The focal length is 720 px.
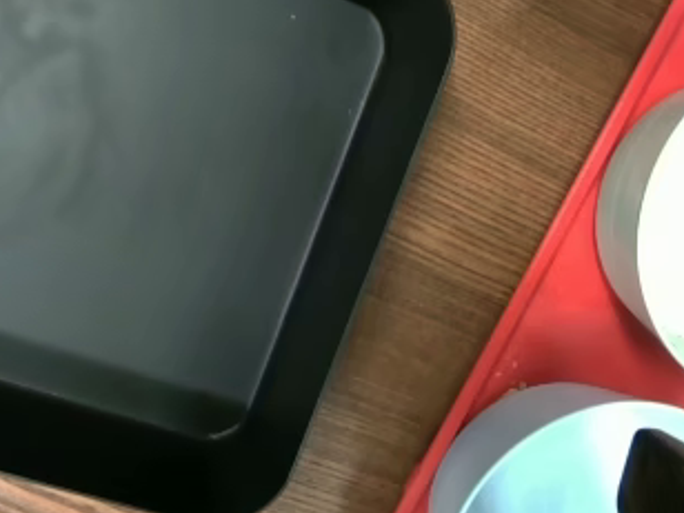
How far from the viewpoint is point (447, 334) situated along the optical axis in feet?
0.924

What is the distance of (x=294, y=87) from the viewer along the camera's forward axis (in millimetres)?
246

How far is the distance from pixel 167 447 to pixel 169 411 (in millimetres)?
12

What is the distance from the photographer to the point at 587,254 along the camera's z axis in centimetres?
28.5

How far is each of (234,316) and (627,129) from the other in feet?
0.529

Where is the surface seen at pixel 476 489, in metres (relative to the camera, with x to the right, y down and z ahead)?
(0.043, 0.075, 0.241)

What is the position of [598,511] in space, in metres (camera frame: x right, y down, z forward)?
(0.103, 0.103, 0.307)

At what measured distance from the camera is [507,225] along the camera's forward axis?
0.277 m

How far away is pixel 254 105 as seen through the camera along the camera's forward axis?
0.244 meters

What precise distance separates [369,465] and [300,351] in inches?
2.59

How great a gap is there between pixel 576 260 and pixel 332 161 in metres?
0.104

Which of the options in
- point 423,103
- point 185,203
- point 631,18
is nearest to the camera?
point 423,103

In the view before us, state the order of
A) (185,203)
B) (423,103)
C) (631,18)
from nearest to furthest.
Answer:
(423,103) < (185,203) < (631,18)

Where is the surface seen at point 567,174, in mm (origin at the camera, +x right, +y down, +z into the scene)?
(84, -31, 278)

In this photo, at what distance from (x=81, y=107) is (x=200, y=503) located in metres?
0.136

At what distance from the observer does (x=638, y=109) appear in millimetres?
275

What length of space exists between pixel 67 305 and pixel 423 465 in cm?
14.2

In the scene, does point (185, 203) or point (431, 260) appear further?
point (431, 260)

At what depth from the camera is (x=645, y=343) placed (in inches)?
11.77

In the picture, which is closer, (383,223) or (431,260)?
(383,223)

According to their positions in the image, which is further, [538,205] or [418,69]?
[538,205]

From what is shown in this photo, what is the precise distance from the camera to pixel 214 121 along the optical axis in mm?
242

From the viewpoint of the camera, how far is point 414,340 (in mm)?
279
